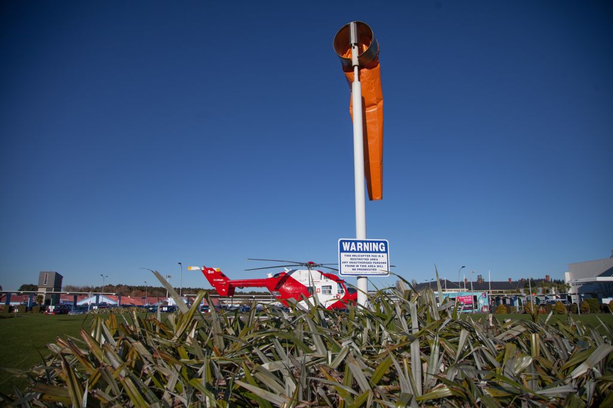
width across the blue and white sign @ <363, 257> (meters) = 0.56
